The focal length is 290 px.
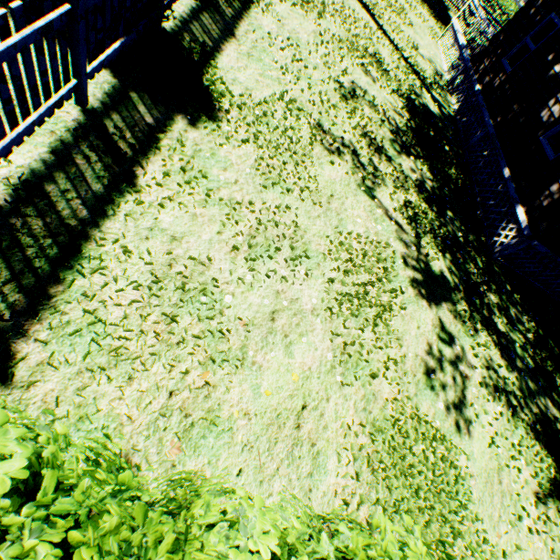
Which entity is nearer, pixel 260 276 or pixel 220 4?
pixel 260 276

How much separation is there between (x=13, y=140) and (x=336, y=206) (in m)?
4.74

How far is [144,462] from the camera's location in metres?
2.74

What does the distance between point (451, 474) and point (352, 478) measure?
196cm

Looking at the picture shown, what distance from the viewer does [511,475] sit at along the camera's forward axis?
5041 millimetres

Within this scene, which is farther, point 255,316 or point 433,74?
point 433,74

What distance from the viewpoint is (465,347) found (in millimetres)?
5939

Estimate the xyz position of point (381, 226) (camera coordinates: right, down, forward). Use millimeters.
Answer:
(2177, -1139, 6257)

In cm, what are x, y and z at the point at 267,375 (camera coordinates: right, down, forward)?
(-15, 121, 368)

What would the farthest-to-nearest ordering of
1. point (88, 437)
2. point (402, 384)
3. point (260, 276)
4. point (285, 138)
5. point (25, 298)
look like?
point (285, 138), point (402, 384), point (260, 276), point (25, 298), point (88, 437)

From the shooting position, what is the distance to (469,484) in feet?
14.8

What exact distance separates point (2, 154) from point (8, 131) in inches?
28.1

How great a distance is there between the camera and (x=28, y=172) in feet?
10.9

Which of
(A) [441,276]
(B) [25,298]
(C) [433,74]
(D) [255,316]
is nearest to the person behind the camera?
(B) [25,298]

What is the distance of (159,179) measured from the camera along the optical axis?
410cm

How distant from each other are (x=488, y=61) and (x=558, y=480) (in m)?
14.1

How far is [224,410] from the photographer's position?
10.7 ft

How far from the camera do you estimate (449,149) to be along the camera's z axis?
32.8 feet

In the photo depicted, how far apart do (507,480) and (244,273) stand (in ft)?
18.7

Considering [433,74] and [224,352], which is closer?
[224,352]

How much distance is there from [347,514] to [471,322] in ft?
18.1

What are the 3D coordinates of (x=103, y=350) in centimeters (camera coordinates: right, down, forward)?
(-179, 72, 295)

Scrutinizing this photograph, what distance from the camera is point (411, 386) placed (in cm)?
478
